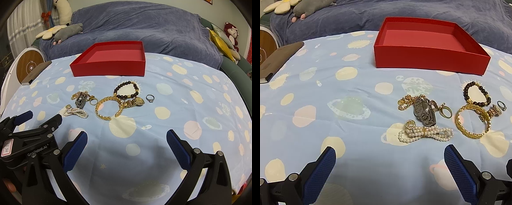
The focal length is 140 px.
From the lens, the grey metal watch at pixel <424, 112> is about 17.7 cm away.
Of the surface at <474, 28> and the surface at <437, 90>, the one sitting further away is the surface at <474, 28>.
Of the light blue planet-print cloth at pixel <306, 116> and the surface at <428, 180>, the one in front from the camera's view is the surface at <428, 180>.
